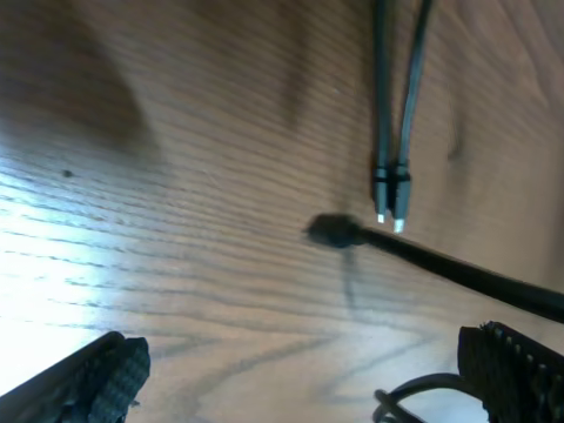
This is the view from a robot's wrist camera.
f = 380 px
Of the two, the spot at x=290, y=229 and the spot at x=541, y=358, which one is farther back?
The spot at x=290, y=229.
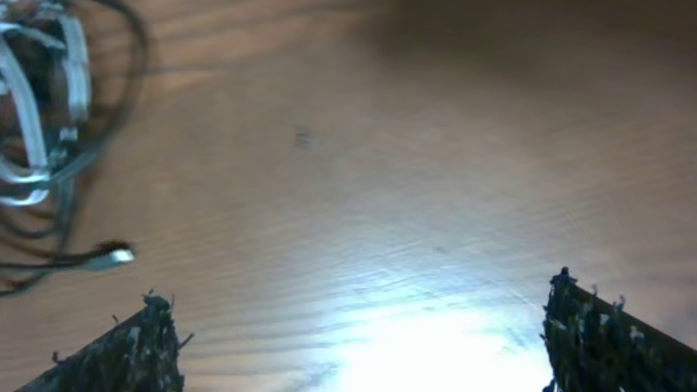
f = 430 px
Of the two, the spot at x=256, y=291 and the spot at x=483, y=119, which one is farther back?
The spot at x=256, y=291.
